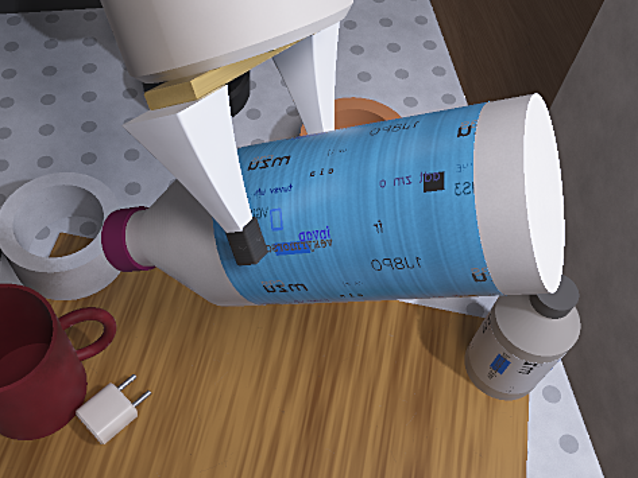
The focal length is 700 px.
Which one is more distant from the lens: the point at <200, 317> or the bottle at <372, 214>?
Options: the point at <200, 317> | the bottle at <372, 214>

the point at <200, 317>

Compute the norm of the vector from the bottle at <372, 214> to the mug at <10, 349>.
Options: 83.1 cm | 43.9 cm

43.9 cm

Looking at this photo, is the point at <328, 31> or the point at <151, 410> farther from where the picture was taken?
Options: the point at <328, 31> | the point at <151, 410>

the point at <151, 410>

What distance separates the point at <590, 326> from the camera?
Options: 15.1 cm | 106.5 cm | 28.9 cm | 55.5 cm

106.5 cm

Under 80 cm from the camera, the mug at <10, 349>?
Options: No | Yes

Yes

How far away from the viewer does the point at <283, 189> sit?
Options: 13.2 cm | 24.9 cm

24.9 cm

